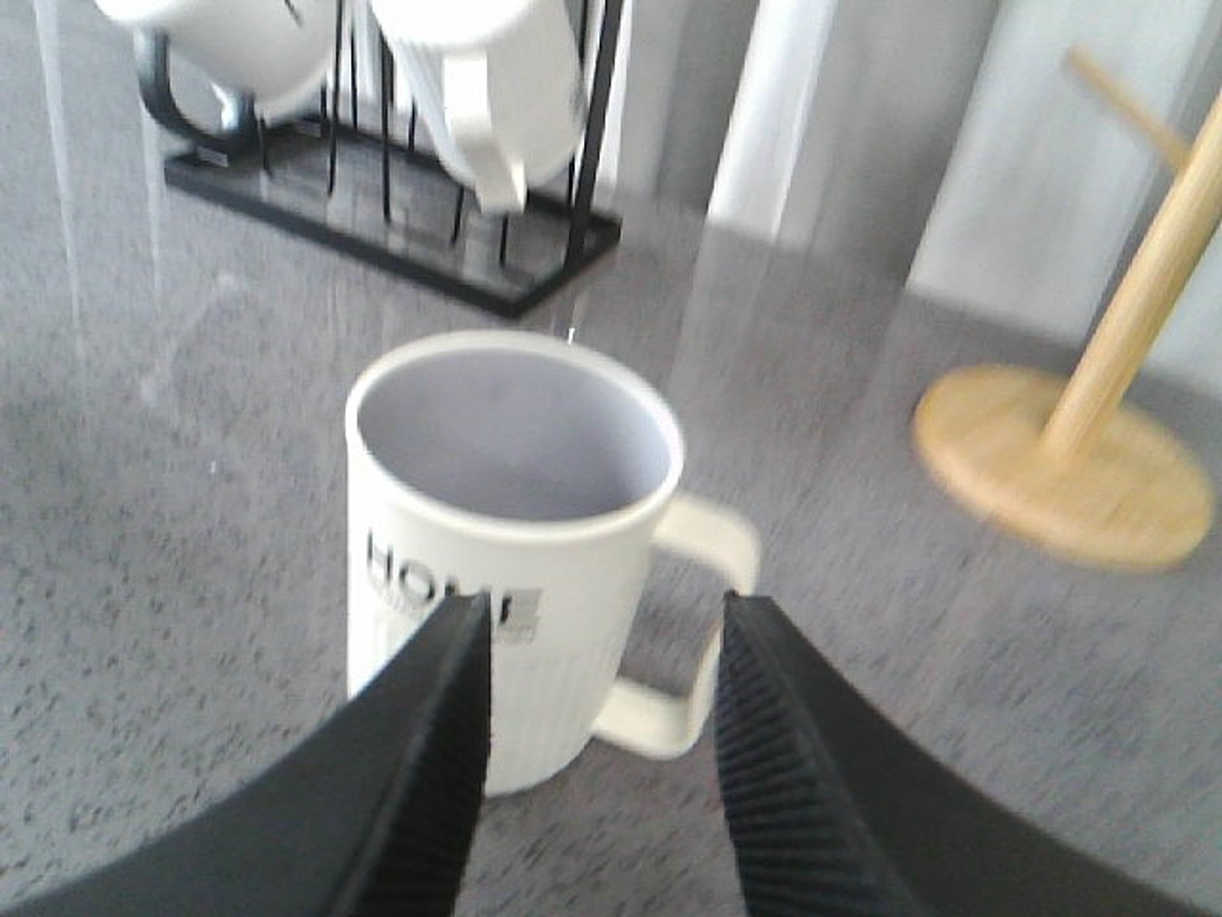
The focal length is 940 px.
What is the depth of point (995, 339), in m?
0.543
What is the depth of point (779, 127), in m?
0.574
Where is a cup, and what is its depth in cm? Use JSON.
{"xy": [516, 459], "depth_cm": 28.0}
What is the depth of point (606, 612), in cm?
22.9
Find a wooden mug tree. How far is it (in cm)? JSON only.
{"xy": [1041, 453], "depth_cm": 43.2}
